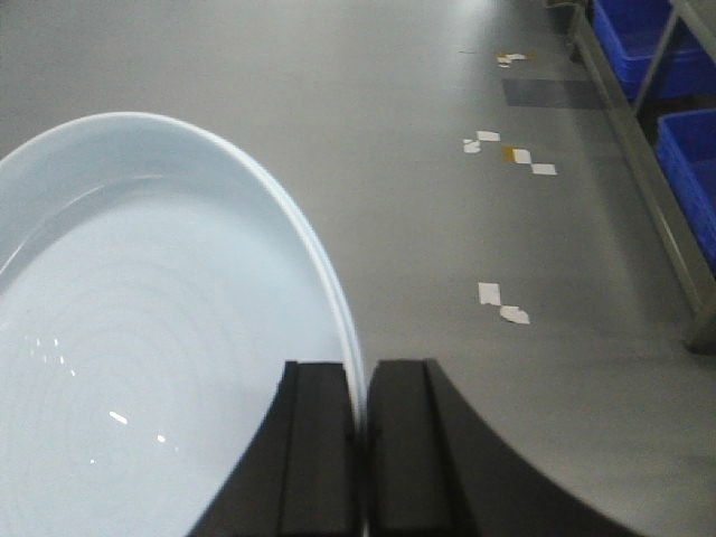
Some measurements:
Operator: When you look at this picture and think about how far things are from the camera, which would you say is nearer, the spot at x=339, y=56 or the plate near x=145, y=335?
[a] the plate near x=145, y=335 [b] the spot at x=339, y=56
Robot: [a] the plate near x=145, y=335
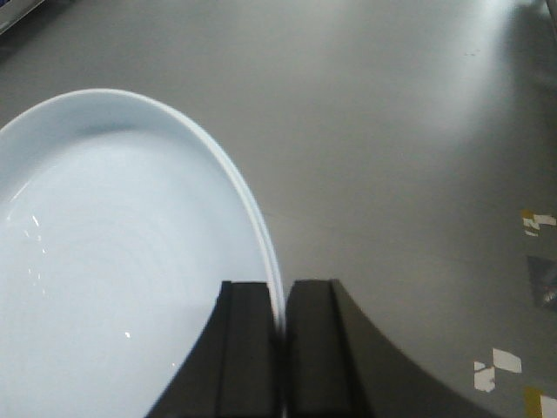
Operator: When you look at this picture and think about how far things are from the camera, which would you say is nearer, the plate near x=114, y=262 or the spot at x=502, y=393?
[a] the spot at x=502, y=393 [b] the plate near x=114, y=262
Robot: [b] the plate near x=114, y=262
